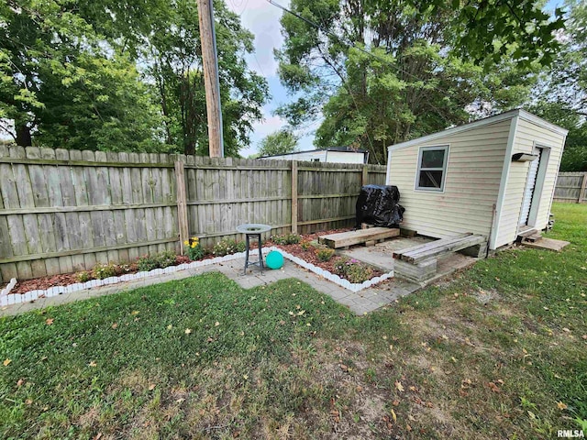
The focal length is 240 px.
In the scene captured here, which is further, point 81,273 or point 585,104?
point 585,104

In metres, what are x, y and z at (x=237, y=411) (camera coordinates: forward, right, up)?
(1.67, -0.39, -1.33)

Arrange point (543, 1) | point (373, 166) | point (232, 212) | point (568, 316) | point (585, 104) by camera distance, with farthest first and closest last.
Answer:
point (585, 104)
point (543, 1)
point (373, 166)
point (232, 212)
point (568, 316)

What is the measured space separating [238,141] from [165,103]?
430 cm

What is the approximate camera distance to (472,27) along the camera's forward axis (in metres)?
2.46

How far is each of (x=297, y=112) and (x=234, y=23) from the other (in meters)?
5.99

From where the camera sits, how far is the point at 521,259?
4645mm

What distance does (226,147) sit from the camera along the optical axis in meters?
13.9

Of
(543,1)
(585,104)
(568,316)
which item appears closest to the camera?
(568,316)

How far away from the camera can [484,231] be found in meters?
4.83

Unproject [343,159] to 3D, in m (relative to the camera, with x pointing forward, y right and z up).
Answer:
(12.53, 2.60, 3.18)

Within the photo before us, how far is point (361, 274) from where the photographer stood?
12.5 ft

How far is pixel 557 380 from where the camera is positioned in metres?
1.96

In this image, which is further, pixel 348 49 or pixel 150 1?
pixel 348 49

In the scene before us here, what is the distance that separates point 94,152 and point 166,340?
3218mm

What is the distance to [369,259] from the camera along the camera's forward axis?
15.3 feet

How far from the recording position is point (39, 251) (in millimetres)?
3469

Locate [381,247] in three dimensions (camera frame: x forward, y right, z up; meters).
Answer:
(5.46, 1.99, -0.63)

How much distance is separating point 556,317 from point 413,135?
13341mm

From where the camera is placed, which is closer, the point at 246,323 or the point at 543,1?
the point at 246,323

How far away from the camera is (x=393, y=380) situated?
1957mm

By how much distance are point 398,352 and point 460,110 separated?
15006mm

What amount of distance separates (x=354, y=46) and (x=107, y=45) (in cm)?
971
